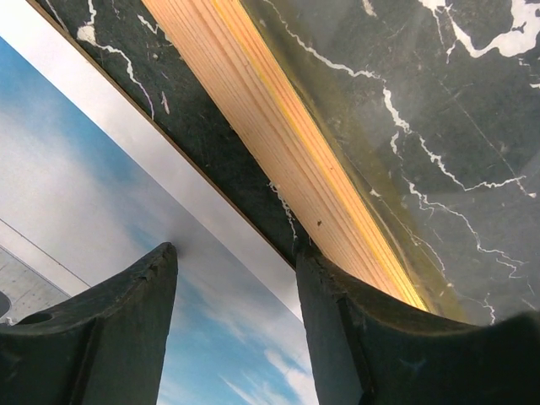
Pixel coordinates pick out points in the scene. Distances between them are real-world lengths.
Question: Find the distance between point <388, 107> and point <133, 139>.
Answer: ~8.8 cm

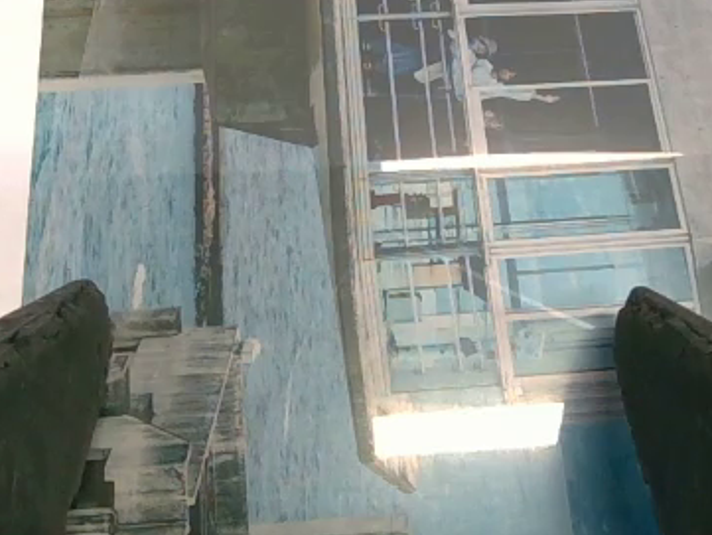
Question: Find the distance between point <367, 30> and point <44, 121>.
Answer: ~6.8 cm

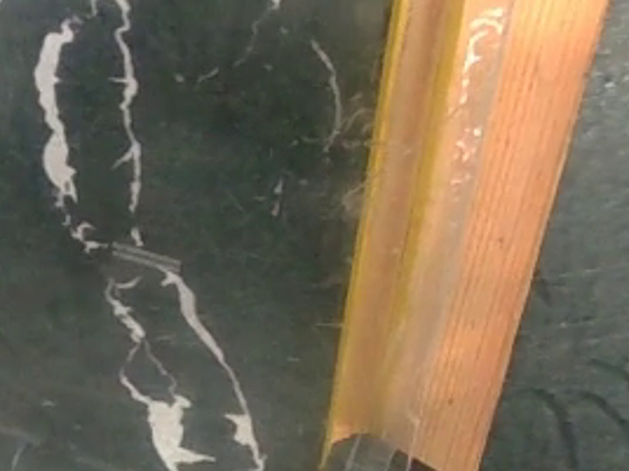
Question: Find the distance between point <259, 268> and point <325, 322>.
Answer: ~1.4 cm

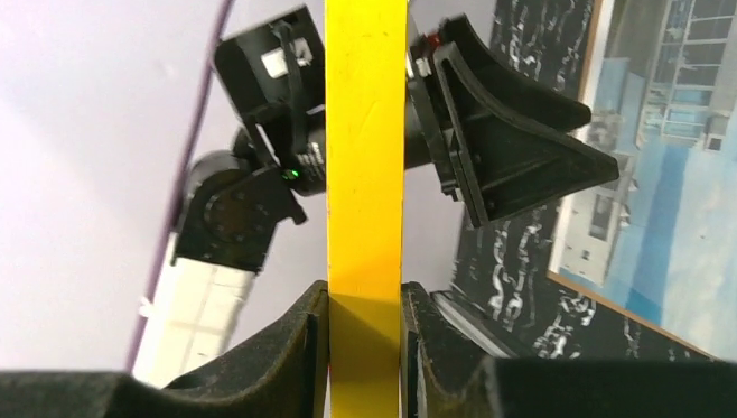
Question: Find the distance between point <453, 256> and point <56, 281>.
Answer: ~54.3 cm

